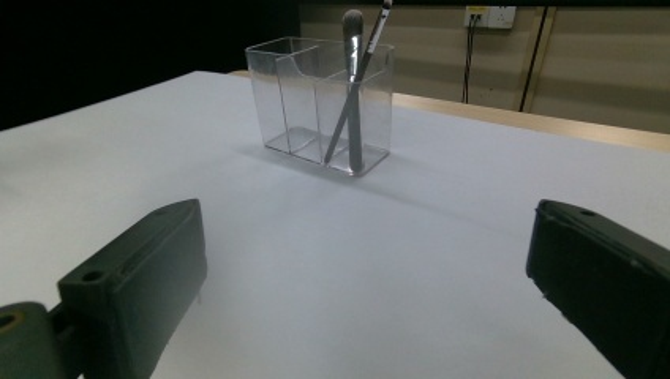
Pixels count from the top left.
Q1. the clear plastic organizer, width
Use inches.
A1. approximately 5.2in

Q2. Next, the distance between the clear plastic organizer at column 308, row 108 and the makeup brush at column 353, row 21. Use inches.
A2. approximately 3.4in

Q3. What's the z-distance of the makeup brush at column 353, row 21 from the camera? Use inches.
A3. approximately 11.8in

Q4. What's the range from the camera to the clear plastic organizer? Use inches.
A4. approximately 11.8in

